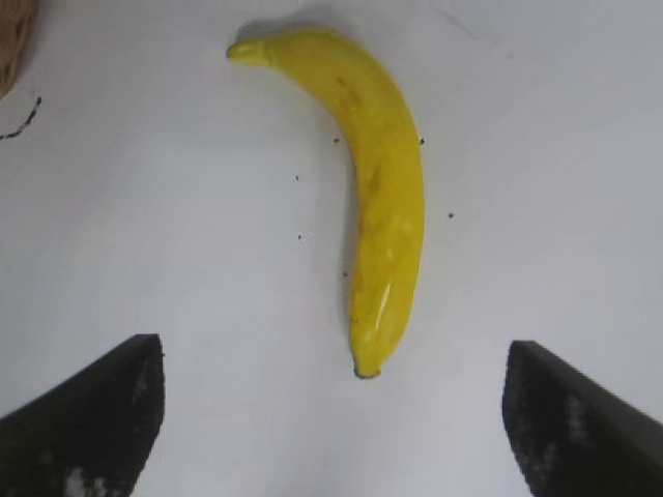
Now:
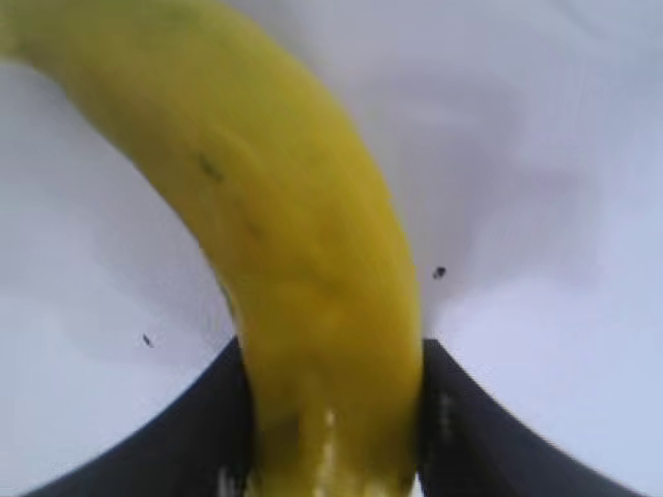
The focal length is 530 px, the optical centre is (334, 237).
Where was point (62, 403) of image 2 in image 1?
[245, 222]
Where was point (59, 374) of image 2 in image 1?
[245, 208]
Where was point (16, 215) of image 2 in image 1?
[230, 134]
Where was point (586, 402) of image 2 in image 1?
[495, 214]
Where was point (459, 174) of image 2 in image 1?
[422, 105]
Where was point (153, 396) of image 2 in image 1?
[287, 218]
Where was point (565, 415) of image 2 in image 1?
[484, 222]
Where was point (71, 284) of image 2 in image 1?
[252, 164]
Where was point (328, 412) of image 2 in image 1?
[367, 172]
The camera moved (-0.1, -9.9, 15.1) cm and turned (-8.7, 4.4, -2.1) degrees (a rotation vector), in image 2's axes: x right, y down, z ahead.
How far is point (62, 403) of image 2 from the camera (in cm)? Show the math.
In image 1: (245, 222)
Lens distortion: small
Corrected for the turn = (245, 222) rotated by (8.7, -4.4, 2.1) degrees = (203, 135)
Parallax in y = 135 − 403 = -268 px
Pixels from centre = 135 − 237 = -102 px
Depth = (focal length × move down − pixels from centre × move ahead) ÷ parallax = (530 × (-9.9) − (-102) × 15.1) ÷ (-268) = (-5247 − (-1540.2)) ÷ (-268) = -3706.8 ÷ (-268) = 13.8 cm
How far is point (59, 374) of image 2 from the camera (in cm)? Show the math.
In image 1: (245, 208)
Lens distortion: small
Corrected for the turn = (245, 208) rotated by (8.7, -4.4, 2.1) degrees = (203, 121)
Parallax in y = 121 − 374 = -253 px
Pixels from centre = 121 − 237 = -116 px
Depth = (focal length × move down − pixels from centre × move ahead) ÷ parallax = (530 × (-9.9) − (-116) × 15.1) ÷ (-253) = (-5247 − (-1751.6)) ÷ (-253) = -3495.4 ÷ (-253) = 13.8 cm
